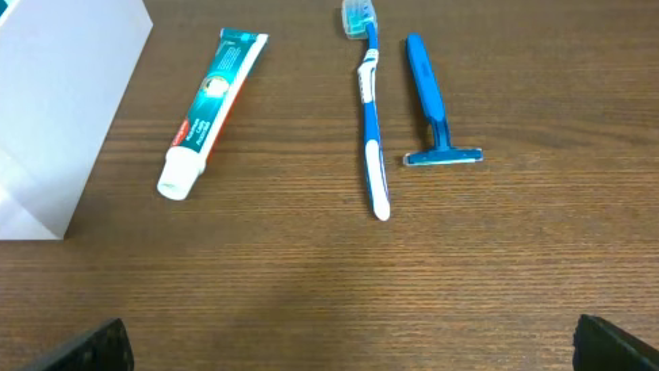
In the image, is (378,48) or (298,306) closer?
(298,306)

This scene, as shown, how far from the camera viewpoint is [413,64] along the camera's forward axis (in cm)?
28.7

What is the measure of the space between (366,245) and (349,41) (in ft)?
0.555

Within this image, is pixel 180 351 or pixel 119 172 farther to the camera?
pixel 119 172

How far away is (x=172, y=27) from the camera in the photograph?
13.67 inches

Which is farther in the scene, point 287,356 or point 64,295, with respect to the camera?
point 64,295

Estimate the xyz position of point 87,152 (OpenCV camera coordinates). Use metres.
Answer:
(-0.142, -0.020, 0.261)

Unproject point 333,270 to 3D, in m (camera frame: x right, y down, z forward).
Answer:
(0.002, 0.042, 0.220)

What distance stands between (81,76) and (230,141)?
0.297 feet

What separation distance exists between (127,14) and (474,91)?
24.4 centimetres

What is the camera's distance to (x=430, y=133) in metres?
0.269

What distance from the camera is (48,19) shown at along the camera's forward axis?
0.225 meters

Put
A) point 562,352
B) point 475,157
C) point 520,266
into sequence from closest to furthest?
point 562,352 → point 520,266 → point 475,157

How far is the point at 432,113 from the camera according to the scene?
257 millimetres

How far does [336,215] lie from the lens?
238 mm

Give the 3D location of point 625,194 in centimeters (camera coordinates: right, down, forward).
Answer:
(16.3, 0.5, 23.5)

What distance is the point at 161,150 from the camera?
10.76 inches

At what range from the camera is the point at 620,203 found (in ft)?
0.760

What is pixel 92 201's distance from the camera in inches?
10.01

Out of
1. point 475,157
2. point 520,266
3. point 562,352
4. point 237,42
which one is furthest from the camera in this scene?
point 237,42

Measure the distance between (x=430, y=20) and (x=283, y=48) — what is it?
11.5cm

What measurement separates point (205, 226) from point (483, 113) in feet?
0.598

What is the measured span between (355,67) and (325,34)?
0.146 feet
